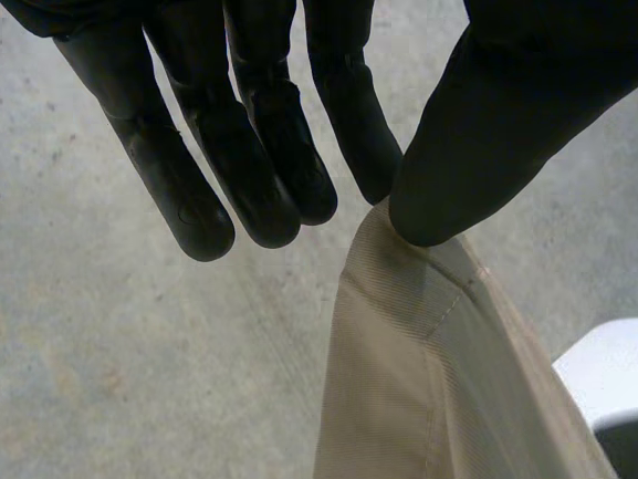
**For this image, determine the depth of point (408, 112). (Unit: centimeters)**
93.2 centimeters

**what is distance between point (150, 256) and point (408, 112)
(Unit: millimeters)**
597 millimeters

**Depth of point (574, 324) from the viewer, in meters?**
0.933 meters

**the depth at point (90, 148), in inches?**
28.5 inches

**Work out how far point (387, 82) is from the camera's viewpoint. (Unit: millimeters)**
934 millimeters

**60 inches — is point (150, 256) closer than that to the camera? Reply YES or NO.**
YES

